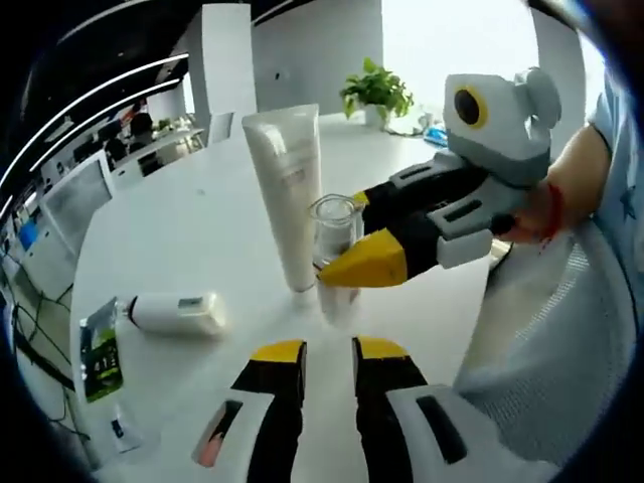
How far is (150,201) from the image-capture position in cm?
46.4

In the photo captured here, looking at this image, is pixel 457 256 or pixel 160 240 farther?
pixel 160 240

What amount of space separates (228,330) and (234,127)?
2995mm

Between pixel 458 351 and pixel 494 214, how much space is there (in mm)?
155

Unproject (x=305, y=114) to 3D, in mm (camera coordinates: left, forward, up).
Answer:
(13, 123, 84)

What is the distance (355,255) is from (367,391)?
0.066m

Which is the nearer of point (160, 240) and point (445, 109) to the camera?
point (445, 109)

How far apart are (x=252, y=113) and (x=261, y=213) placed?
9.645ft

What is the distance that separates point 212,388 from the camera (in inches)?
5.69

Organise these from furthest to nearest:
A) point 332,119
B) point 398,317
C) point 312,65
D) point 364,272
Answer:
point 312,65 → point 332,119 → point 398,317 → point 364,272

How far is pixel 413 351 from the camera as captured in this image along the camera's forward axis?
0.173 m

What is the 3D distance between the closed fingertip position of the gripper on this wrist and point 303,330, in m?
0.086

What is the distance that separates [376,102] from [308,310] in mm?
1047

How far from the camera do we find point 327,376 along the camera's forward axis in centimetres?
16.2

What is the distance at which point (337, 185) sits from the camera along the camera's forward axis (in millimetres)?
435

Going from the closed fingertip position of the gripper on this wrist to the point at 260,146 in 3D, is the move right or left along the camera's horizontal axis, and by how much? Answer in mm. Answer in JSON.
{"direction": "left", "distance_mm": 35}

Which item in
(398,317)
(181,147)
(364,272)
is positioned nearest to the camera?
(364,272)

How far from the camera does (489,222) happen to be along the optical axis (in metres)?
0.086

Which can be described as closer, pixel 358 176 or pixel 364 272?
pixel 364 272

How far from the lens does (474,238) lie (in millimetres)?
88

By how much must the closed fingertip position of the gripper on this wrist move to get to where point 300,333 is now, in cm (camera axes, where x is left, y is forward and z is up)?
(2.2, 7.2, -4.0)

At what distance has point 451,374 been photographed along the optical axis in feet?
0.484

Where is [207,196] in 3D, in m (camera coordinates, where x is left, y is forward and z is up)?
(0.275, 0.438, 0.104)

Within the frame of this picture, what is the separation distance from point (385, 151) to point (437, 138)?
0.319m

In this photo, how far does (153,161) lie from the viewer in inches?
91.68

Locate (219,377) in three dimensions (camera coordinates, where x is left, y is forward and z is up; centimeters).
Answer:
(10.1, 15.5, -13.0)

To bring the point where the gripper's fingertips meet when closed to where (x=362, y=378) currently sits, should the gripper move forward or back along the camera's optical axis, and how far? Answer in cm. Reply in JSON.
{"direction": "back", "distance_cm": 5.7}
